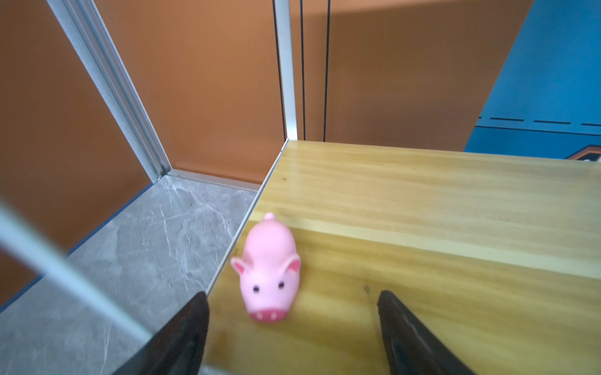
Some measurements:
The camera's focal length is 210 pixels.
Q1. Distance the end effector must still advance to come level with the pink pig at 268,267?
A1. 0.010 m

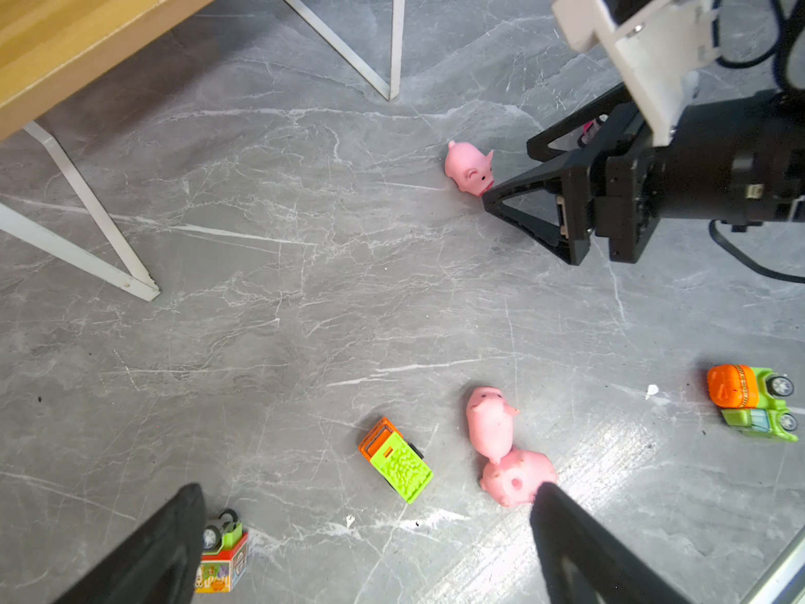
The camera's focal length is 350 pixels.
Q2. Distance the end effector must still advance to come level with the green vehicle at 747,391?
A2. 0.128 m

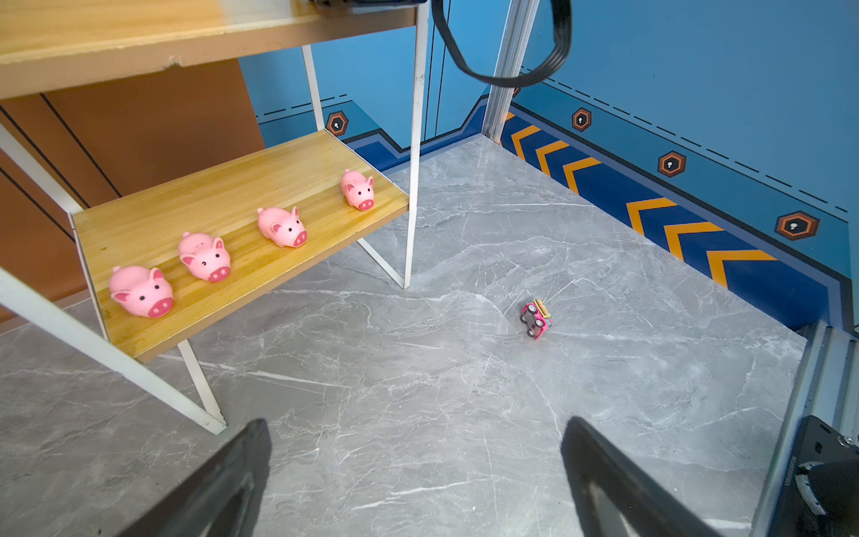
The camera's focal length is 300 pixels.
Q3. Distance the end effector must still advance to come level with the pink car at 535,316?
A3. 0.293 m

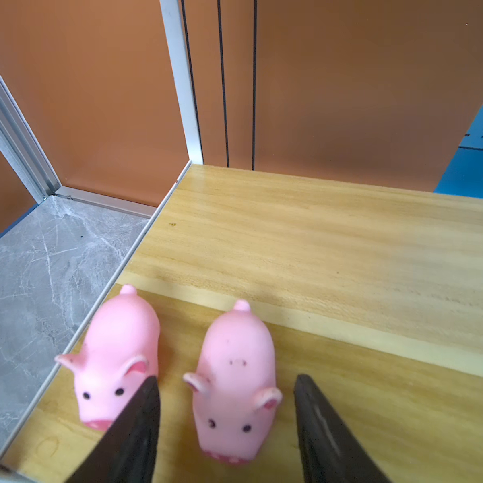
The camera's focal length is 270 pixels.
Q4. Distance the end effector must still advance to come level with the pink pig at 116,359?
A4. 0.008 m

